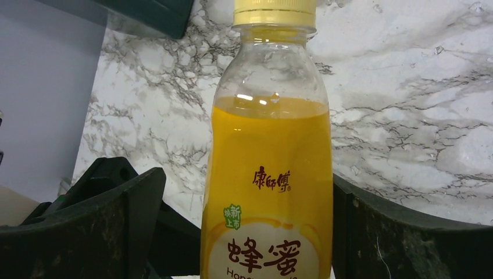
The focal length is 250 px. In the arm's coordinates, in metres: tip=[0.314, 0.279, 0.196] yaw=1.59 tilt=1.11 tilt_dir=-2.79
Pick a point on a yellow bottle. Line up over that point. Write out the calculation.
Yellow bottle: pixel (267, 145)
Going straight down, the gripper lands at: (324, 172)
Error right in the image ≈ 0.045 m, ignoring height (the point only appears left of the landing spot because of the viewpoint)
Error up in the image ≈ 0.009 m
Image right, in the arm's axes = (cos(yaw), sin(yaw)) = (cos(1.59), sin(1.59)) = (-0.019, 1.000)
Image up, in the arm's axes = (-sin(yaw), cos(yaw)) = (-1.000, -0.019)
Move = error right * image right + error up * image up = 0.045 * (-0.019, 1.000) + 0.009 * (-1.000, -0.019) = (-0.010, 0.045) m
Target = tip + move = (0.314, 0.279) + (-0.010, 0.045) = (0.304, 0.324) m
Length of the move = sqrt((-0.010)^2 + 0.045^2) = 0.046 m
Already lined up (within 0.02 m)? 0.046 >= 0.02, so no
